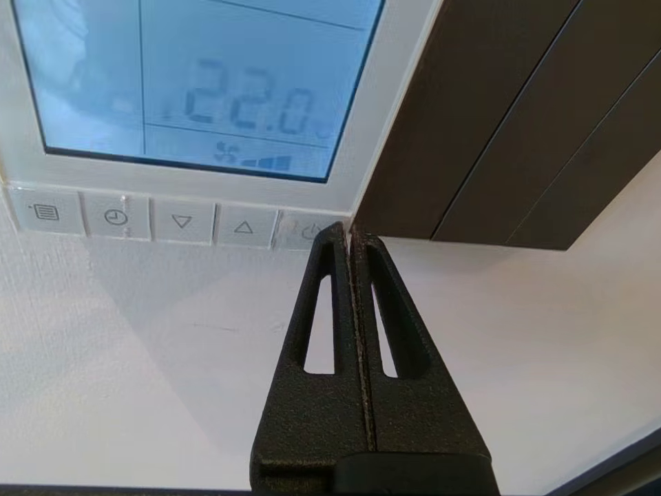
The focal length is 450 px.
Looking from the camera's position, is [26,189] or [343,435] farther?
[26,189]

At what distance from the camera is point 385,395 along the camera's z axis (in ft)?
0.265

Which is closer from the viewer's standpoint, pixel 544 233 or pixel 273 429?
pixel 273 429

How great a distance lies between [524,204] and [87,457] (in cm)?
24.7

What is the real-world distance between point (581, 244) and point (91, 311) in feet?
0.603

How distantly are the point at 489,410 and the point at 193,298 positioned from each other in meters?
0.210

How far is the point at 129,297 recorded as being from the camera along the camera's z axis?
15.4cm

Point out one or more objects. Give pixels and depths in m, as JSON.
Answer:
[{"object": "dark switch plate", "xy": [489, 117], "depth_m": 0.111}, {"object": "power button", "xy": [303, 231], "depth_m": 0.118}]

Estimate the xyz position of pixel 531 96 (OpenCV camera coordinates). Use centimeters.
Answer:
(4.8, -3.6, 10.8)

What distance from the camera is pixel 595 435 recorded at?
13.79 inches

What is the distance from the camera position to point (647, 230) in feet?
0.580

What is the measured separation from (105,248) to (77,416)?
0.113 metres

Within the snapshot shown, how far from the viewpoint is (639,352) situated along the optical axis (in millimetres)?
259

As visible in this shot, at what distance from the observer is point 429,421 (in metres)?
0.077

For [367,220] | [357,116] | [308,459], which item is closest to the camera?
[308,459]

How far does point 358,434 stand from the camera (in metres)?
0.075

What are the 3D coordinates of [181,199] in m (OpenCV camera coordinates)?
(-0.035, -0.011, 0.104)

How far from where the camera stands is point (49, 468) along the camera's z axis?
23.4 cm
